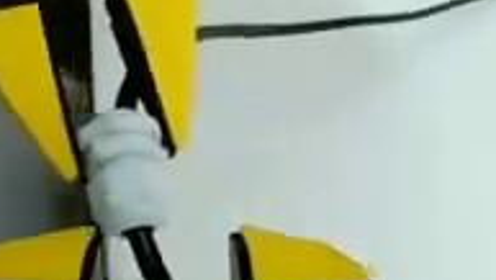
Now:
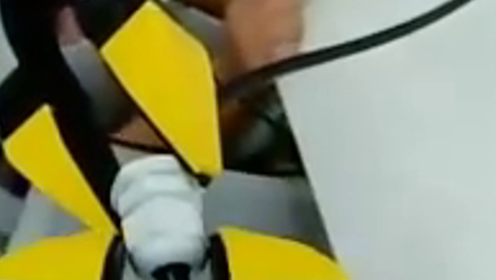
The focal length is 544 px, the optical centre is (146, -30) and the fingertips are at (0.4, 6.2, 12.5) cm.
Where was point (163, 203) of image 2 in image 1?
[149, 167]
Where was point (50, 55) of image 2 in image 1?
out of view
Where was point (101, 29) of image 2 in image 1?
out of view
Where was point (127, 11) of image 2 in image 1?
out of view
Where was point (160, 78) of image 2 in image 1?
[174, 45]
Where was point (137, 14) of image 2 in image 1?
out of view
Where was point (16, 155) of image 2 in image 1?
out of view
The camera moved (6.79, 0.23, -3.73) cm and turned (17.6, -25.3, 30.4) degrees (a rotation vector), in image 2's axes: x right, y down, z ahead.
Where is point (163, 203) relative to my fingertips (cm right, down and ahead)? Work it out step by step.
Match in image 1: (149, 167)
Lens distortion: large, but it mostly cancels out here
With the camera's turn undone = (149, 167) rotated by (-17.6, 25.3, -30.4) degrees = (625, 319)
Disparity in x = 625 - 163 = 462 px
Pixels from centre = 625 - 146 = 479 px
Depth = (focal length × move right - pixels from centre × move ahead) / disparity = (544 × 6.79 - 479 × (-3.73)) / 462 = (3693.76 - (-1786.67)) / 462 = 5480.43 / 462 = 11.9 cm
Right of the camera ≈ 0.4 cm
Down from the camera ≈ 5.5 cm
Offset = (right, down, depth) - fingertips = (0.4, 5.5, 11.9) - (0.4, 6.2, 12.5) = (0.0, -0.7, -0.6) cm
Between the fingers? yes
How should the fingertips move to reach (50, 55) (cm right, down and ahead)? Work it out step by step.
Match in image 1: out of view, so can't triangulate
Depth ≈ 17.4 cm
Right of the camera = (x - centre x) × depth / focal length = (50 - 146) × 17.4 / 544 = -3.1 cm
Down from the camera = (y - centre y) × depth / focal length = (55 - (-30)) × 17.4 / 544 = 2.7 cm
Offset = (right, down, depth) - fingertips = (-3.1, 2.7, 17.4) - (0.4, 6.2, 12.5) = (-3.5, -3.5, 4.9) cm
Between the fingers? no
